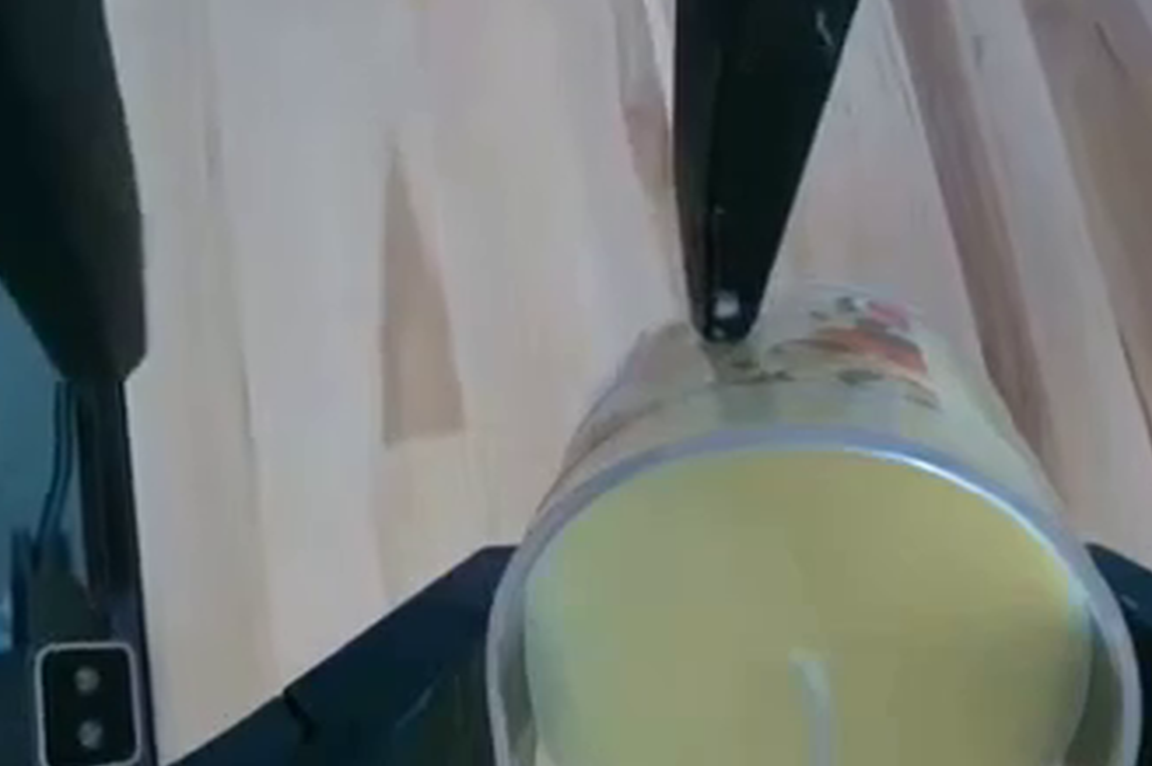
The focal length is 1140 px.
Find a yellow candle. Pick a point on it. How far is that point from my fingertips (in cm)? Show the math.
Where the fingertips would meet: at (806, 589), depth ≈ 10.9 cm
Yellow candle: at (810, 620), depth ≈ 8.9 cm
Forward = object depth − fingertip depth = 8.9 − 10.9 = -2.0 cm
Right of the fingertips ≈ -0.2 cm
Down from the fingertips ≈ -0.1 cm
Distance = √(forward² + right² + down²) = √((-2.0)² + (-0.2)² + (-0.1)²) = 2.0 cm
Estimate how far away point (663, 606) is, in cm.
8.9
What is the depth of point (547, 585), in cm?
8.8
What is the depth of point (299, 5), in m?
0.459
